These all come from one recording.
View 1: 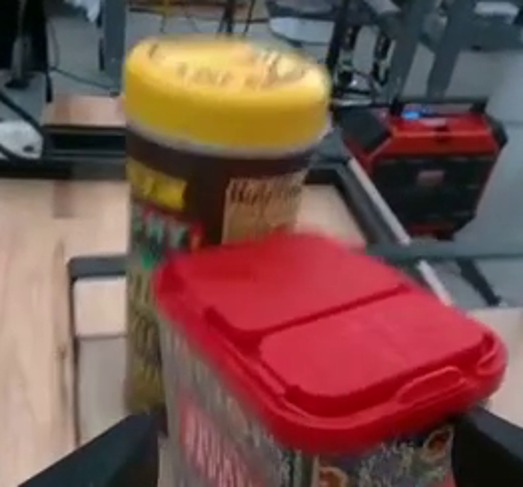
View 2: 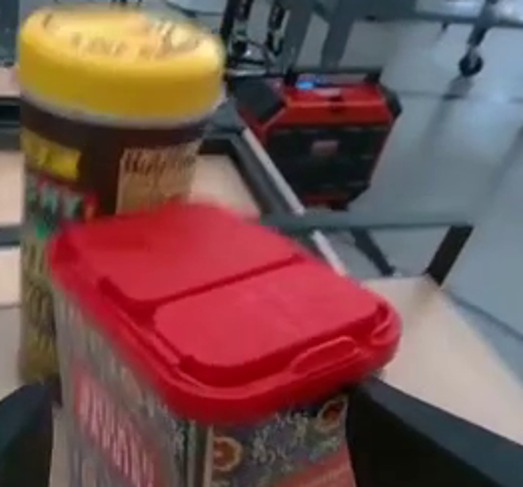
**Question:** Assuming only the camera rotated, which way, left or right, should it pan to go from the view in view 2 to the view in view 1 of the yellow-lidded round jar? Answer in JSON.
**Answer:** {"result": "left"}

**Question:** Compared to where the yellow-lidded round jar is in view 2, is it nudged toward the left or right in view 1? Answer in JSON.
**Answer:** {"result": "right"}

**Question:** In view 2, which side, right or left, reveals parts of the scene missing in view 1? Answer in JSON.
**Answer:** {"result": "right"}

